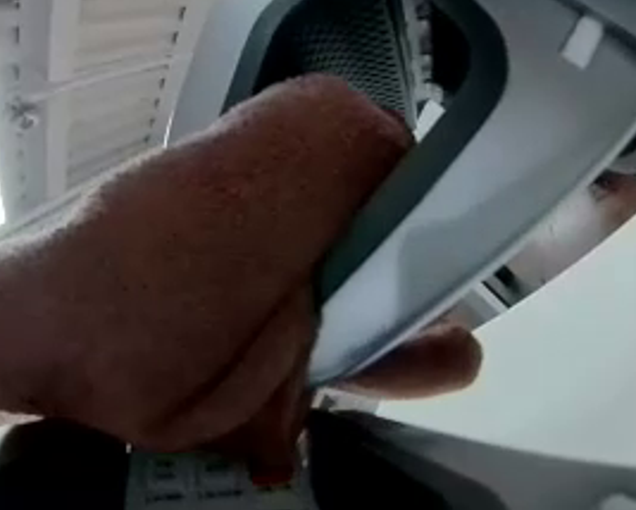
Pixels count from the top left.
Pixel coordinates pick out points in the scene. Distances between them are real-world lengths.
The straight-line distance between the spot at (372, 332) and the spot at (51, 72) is 230 cm.
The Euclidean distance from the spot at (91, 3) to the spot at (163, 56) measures 105 cm.
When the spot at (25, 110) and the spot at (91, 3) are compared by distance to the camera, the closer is the spot at (25, 110).
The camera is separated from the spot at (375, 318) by 9 cm.
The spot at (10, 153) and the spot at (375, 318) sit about 290 cm from each other.
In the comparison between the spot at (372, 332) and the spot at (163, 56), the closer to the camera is the spot at (372, 332).
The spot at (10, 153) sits 188 cm from the camera.
